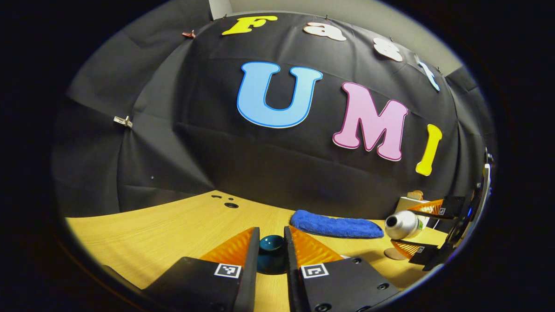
**Question:** What's the range from the camera to the blue cloth, in inches? Use a full sentence.
**Answer:** In this image, the depth of the blue cloth is roughly 16.5 in.

**Question:** Compare the depth of the surface at 166,75 and the wooden table at 161,230. Which is farther? Use a full sentence.
**Answer:** Between the surface at 166,75 and the wooden table at 161,230, the object deeper in the scene is the surface at 166,75.

